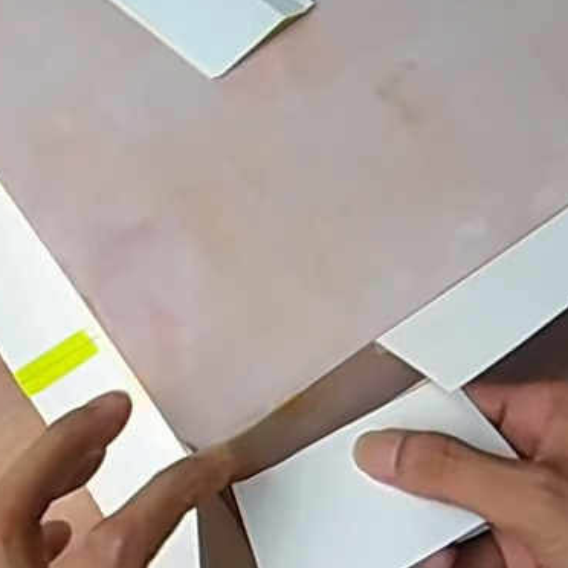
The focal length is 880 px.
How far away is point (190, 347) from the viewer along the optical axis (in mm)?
333

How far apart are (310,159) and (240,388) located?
10.6cm

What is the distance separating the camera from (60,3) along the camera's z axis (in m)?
0.417

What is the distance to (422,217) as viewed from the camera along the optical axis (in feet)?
1.168

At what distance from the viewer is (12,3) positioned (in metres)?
0.419

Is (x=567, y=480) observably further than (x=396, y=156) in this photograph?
No

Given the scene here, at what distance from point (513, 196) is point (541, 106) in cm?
5.5

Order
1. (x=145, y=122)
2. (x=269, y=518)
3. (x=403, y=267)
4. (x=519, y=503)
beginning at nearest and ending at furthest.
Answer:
(x=519, y=503)
(x=269, y=518)
(x=403, y=267)
(x=145, y=122)

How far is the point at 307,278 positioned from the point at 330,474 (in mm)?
77

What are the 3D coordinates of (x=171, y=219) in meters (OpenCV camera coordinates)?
(-0.044, -0.026, 0.354)

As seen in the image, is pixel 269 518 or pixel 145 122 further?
pixel 145 122

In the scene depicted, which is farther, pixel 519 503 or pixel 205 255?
pixel 205 255

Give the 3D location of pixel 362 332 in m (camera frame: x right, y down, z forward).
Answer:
(0.030, 0.018, 0.332)

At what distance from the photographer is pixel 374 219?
357 millimetres

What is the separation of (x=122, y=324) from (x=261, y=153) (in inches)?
3.70

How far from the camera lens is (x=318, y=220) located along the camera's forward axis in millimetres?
355

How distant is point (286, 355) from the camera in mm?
330

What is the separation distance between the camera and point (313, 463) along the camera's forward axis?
0.308 meters

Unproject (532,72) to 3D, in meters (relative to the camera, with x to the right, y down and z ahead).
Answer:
(0.114, -0.097, 0.393)

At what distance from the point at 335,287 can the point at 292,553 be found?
10.0 cm

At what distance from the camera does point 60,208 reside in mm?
365

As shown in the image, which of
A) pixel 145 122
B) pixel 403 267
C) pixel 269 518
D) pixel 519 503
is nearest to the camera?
pixel 519 503

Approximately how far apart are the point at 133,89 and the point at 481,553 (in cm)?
24.2
